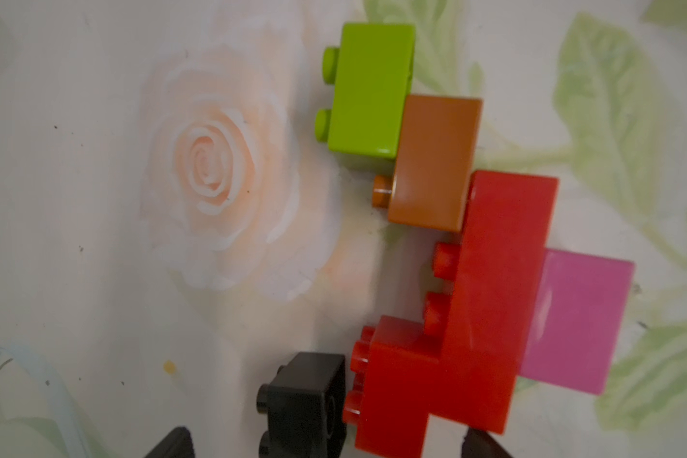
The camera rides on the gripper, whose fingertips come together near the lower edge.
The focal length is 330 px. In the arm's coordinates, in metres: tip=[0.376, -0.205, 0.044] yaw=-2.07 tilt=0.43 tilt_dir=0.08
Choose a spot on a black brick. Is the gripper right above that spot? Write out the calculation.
Black brick: pixel (307, 422)
Spot straight below the gripper: (340, 422)
Offset right in the image ≈ -0.010 m
Offset up in the image ≈ 0.000 m
Image right, in the arm's axes = (cos(yaw), sin(yaw)) = (cos(-2.07), sin(-2.07)) = (-0.479, -0.878)
Image up, in the arm's axes = (-sin(yaw), cos(yaw)) = (0.878, -0.479)
Move = offset right × image right + offset up × image up = -0.010 × (-0.479, -0.878) + 0.000 × (0.878, -0.479) = (0.005, 0.009) m
Goal = tip + move = (0.376, -0.205) + (0.005, 0.009) = (0.381, -0.196) m
Length of the move = √(0.005² + 0.009²) = 0.010 m
Lined up (within 0.02 m)? 0.010 < 0.02, so yes
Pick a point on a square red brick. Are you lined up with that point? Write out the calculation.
Square red brick: pixel (395, 408)
Spot straight below the gripper: (340, 422)
Offset right in the image ≈ 0.017 m
Offset up in the image ≈ 0.008 m
Image right, in the arm's axes = (cos(yaw), sin(yaw)) = (cos(-2.07), sin(-2.07)) = (-0.479, -0.878)
Image up, in the arm's axes = (-sin(yaw), cos(yaw)) = (0.878, -0.479)
Move = offset right × image right + offset up × image up = 0.017 × (-0.479, -0.878) + 0.008 × (0.878, -0.479) = (-0.001, -0.019) m
Goal = tip + move = (0.376, -0.205) + (-0.001, -0.019) = (0.375, -0.224) m
Length of the move = √((-0.001)² + (-0.019)²) = 0.019 m
Lined up (within 0.02 m)? 0.019 < 0.02, so yes
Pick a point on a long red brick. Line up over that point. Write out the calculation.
Long red brick: pixel (499, 292)
Spot straight below the gripper: (340, 422)
Offset right in the image ≈ 0.045 m
Offset up in the image ≈ 0.044 m
Image right, in the arm's axes = (cos(yaw), sin(yaw)) = (cos(-2.07), sin(-2.07)) = (-0.479, -0.878)
Image up, in the arm's axes = (-sin(yaw), cos(yaw)) = (0.878, -0.479)
Move = offset right × image right + offset up × image up = 0.045 × (-0.479, -0.878) + 0.044 × (0.878, -0.479) = (0.017, -0.061) m
Goal = tip + move = (0.376, -0.205) + (0.017, -0.061) = (0.393, -0.266) m
Length of the move = √(0.017² + (-0.061)²) = 0.063 m
Lined up before the move (within 0.02 m)? 0.063 ≥ 0.02, so no
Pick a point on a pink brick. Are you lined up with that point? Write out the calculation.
Pink brick: pixel (581, 323)
Spot straight below the gripper: (340, 422)
Offset right in the image ≈ 0.064 m
Offset up in the image ≈ 0.036 m
Image right, in the arm's axes = (cos(yaw), sin(yaw)) = (cos(-2.07), sin(-2.07)) = (-0.479, -0.878)
Image up, in the arm's axes = (-sin(yaw), cos(yaw)) = (0.878, -0.479)
Move = offset right × image right + offset up × image up = 0.064 × (-0.479, -0.878) + 0.036 × (0.878, -0.479) = (0.001, -0.073) m
Goal = tip + move = (0.376, -0.205) + (0.001, -0.073) = (0.377, -0.278) m
Length of the move = √(0.001² + (-0.073)²) = 0.073 m
Lined up (within 0.02 m)? 0.073 ≥ 0.02, so no
